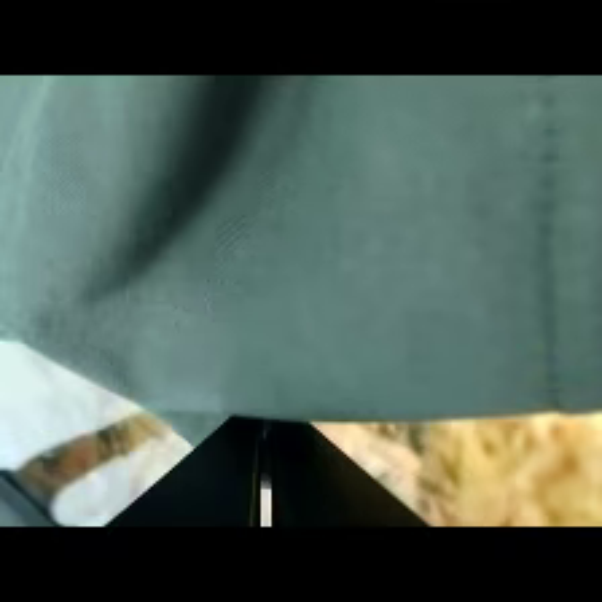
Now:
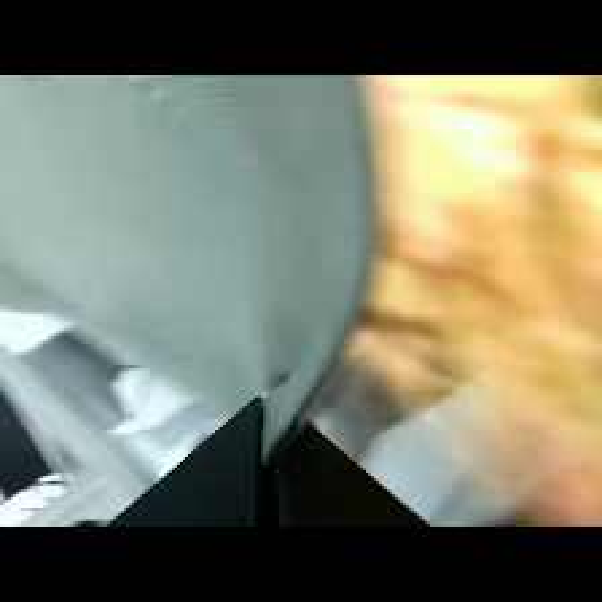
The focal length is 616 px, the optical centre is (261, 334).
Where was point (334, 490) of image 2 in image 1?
on the gripper
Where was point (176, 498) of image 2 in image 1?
on the gripper
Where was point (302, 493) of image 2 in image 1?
on the gripper
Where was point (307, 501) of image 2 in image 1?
on the gripper
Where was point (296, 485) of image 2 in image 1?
on the gripper
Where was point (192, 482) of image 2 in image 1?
on the gripper
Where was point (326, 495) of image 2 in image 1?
on the gripper
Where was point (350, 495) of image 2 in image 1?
on the gripper
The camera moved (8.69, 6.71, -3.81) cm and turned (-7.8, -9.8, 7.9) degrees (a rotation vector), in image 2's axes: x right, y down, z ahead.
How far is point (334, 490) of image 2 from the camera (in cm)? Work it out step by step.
In image 1: it moves with the camera, so can't triangulate
Depth by eye ≈ 13.7 cm
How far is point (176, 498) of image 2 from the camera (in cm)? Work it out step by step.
In image 1: it moves with the camera, so can't triangulate
Depth by eye ≈ 13.4 cm
